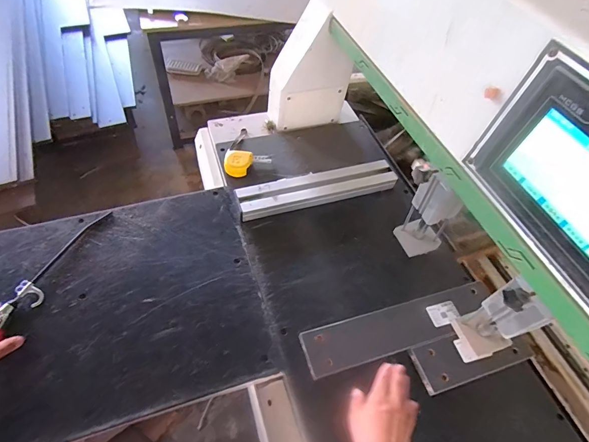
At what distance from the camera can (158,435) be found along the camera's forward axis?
1.133 metres

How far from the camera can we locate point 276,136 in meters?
0.971

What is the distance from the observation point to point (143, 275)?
2.234ft

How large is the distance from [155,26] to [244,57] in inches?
24.01

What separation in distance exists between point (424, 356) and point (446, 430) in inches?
4.67

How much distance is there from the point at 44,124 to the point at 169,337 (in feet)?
3.812

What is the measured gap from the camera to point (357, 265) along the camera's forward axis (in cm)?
74.8

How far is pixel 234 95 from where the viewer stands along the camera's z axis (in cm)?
203.1

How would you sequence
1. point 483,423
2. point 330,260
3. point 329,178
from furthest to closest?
point 329,178, point 330,260, point 483,423

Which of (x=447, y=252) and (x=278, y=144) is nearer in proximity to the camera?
(x=447, y=252)

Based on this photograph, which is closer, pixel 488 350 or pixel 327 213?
pixel 488 350

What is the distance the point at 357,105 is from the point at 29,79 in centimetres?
136.8

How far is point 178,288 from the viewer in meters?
0.672

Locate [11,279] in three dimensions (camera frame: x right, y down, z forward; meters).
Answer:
(-0.570, 0.119, 0.642)

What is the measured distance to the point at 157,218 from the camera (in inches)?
30.24

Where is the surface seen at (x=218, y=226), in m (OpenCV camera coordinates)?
(-0.177, 0.013, 0.764)

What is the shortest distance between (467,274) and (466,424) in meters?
0.312

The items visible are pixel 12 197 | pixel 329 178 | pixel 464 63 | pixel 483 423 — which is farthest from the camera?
pixel 12 197

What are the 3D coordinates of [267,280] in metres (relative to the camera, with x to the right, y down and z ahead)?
(-0.058, 0.126, 0.711)

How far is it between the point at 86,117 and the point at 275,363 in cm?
140.6

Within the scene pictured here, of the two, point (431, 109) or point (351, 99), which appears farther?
point (351, 99)

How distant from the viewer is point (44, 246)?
0.686 m

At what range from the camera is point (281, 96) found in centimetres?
88.9
